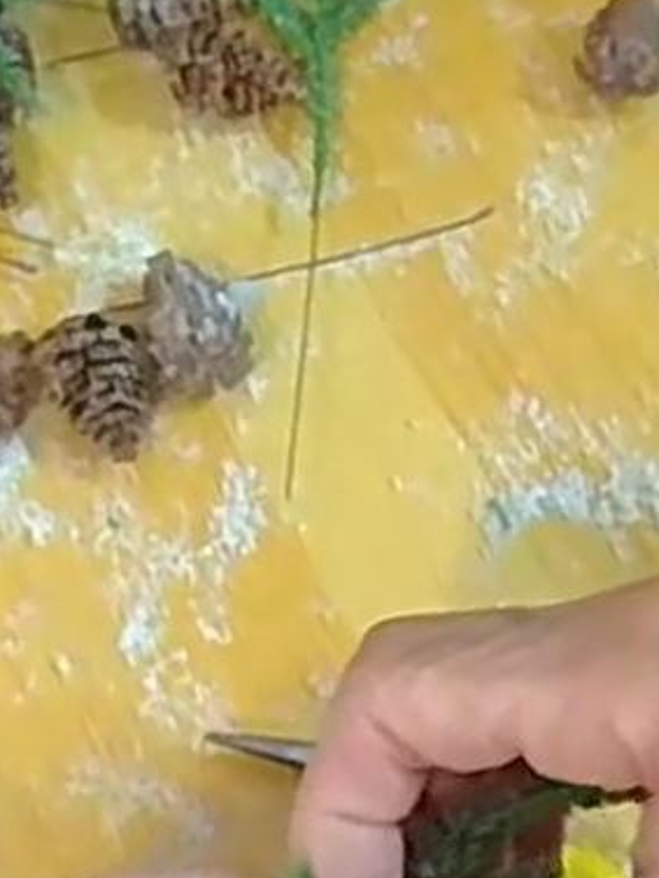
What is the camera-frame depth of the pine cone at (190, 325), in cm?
37.7
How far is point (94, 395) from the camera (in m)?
0.361
